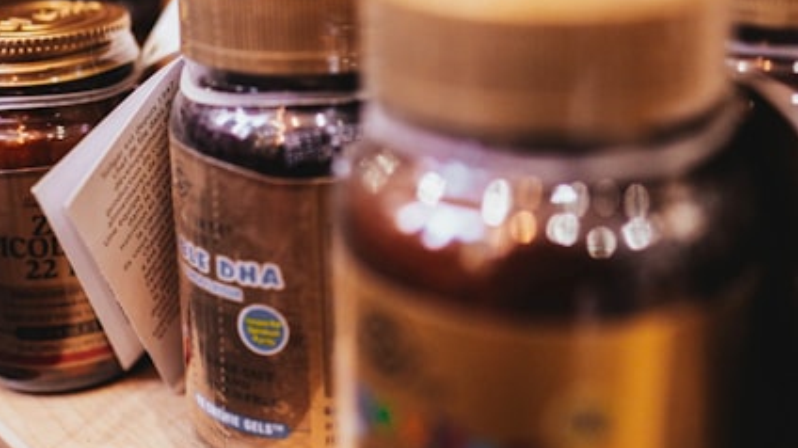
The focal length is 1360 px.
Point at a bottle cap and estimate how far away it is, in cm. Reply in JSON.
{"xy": [548, 36], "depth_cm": 19.3}
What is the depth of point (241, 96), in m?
0.264
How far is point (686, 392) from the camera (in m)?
0.203
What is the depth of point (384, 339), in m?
0.206
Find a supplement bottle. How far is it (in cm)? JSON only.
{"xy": [266, 198], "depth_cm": 25.8}
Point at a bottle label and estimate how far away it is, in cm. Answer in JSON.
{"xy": [255, 311], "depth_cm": 26.6}
